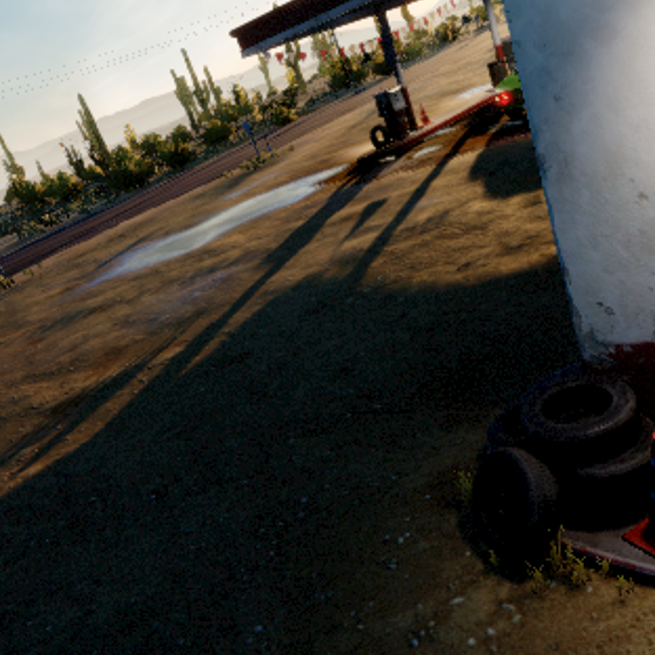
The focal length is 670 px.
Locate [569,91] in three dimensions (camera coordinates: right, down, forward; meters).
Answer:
(1.32, -1.28, 3.73)

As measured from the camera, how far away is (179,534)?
19.5ft

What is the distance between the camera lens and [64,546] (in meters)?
6.51

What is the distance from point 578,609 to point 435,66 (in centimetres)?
4479

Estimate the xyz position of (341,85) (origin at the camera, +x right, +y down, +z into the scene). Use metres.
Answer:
(1.10, -19.72, 56.03)

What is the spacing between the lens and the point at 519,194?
39.0 ft

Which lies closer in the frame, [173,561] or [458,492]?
[458,492]

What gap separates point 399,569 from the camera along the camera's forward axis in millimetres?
4492

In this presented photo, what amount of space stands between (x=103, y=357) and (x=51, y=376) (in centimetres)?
100

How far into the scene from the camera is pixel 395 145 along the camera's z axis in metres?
20.7

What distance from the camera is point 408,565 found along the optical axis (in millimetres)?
4493

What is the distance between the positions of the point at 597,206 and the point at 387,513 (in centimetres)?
265

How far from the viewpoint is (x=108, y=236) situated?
24.7 meters

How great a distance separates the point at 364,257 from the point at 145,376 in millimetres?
4161

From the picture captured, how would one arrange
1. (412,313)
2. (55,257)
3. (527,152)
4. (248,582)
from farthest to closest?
(55,257), (527,152), (412,313), (248,582)

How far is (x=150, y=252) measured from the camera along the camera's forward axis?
1933 centimetres

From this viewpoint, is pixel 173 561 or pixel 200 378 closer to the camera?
pixel 173 561

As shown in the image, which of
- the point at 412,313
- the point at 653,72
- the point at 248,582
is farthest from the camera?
the point at 412,313

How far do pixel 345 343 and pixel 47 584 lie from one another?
14.0ft

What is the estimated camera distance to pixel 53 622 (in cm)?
540

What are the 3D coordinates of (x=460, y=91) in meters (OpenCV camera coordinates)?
(5.80, -10.22, 29.77)

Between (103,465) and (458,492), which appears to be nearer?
(458,492)

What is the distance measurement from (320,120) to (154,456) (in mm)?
32488
